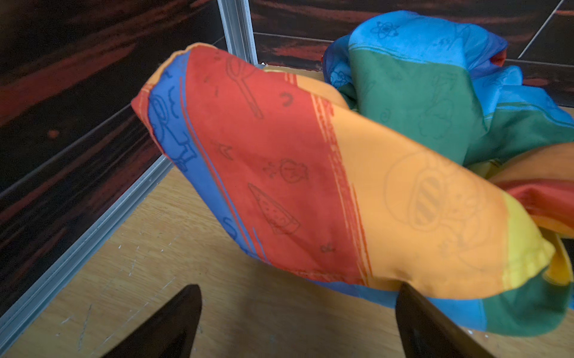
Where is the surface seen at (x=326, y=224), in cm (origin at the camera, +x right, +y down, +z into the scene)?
(1.4, 1.7, 8.9)

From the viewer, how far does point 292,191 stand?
88mm

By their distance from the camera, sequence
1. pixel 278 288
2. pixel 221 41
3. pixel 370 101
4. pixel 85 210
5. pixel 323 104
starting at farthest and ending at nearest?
1. pixel 221 41
2. pixel 85 210
3. pixel 278 288
4. pixel 370 101
5. pixel 323 104

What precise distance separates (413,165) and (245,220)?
0.254 feet

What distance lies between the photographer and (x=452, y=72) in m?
0.12

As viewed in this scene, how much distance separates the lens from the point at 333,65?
0.23 m

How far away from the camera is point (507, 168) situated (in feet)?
0.38

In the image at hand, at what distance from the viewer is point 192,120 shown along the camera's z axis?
0.285 feet

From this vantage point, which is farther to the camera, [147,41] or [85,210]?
[147,41]

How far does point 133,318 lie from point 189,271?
0.145 ft

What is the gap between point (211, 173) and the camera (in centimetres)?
9.6

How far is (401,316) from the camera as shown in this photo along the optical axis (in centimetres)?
8.4

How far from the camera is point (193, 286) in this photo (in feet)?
0.28

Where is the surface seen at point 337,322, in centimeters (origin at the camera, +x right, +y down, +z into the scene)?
(3.0, 9.4, 14.3)

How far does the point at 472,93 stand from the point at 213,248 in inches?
8.59

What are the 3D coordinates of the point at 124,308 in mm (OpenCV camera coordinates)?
(-131, 90, 153)

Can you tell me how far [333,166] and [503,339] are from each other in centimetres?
17.4

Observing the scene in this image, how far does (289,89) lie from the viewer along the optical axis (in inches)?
3.00

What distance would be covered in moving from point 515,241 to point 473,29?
0.13 m

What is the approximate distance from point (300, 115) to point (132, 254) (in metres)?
0.20

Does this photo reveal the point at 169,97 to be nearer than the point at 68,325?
Yes

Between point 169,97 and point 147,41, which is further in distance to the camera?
point 147,41

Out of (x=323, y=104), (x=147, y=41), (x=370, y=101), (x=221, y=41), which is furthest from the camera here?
(x=221, y=41)
